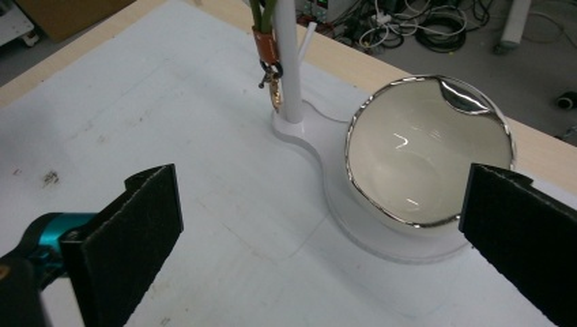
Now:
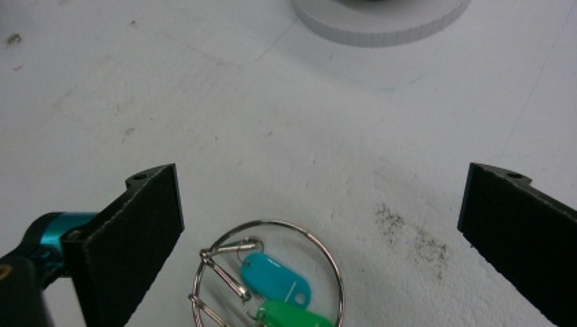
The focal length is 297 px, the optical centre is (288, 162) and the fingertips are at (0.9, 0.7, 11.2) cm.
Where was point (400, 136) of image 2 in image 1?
out of view
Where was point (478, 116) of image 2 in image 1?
out of view
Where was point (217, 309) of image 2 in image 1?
out of view
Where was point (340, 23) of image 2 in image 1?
[368, 239]
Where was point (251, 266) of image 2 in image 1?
out of view
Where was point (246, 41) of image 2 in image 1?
[281, 231]
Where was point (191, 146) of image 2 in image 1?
out of view
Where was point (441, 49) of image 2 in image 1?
[456, 278]
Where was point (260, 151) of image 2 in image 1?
out of view
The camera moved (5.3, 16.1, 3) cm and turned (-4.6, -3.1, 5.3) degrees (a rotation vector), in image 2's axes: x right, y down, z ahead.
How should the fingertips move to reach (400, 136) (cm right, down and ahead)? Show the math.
Same point in image 1: out of view, so can't triangulate
Depth by eye ≈ 21.4 cm
Right of the camera = (x - centre x) * depth / focal length = (400 - 288) * 21.4 / 297 = 8.1 cm
Down from the camera = (y - centre y) * depth / focal length = (136 - 162) * 21.4 / 297 = -1.9 cm
Offset = (right, down, depth) - fingertips = (8.1, -1.9, 21.4) - (0.9, 0.7, 11.2) = (7.2, -2.6, 10.2) cm
Between the fingers? no
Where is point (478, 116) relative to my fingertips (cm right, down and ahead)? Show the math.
Same point in image 1: out of view, so can't triangulate
Depth by eye ≈ 21.1 cm
Right of the camera = (x - centre x) * depth / focal length = (478 - 288) * 21.1 / 297 = 13.5 cm
Down from the camera = (y - centre y) * depth / focal length = (116 - 162) * 21.1 / 297 = -3.3 cm
Offset = (right, down, depth) - fingertips = (13.5, -3.3, 21.1) - (0.9, 0.7, 11.2) = (12.6, -4.0, 9.9) cm
Between the fingers? no
